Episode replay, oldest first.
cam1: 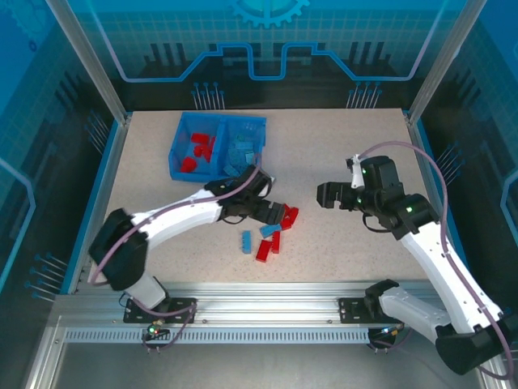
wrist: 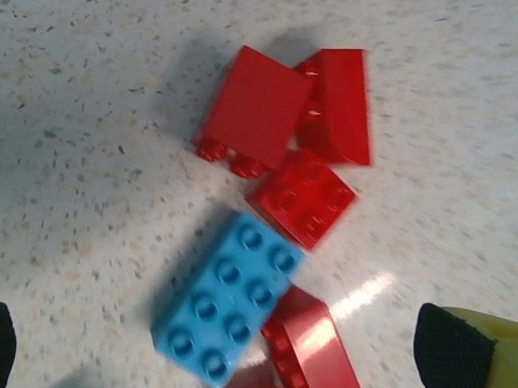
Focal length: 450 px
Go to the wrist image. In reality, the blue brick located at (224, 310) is 3.5 cm wide.
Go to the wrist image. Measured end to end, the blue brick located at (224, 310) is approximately 6.2 cm.
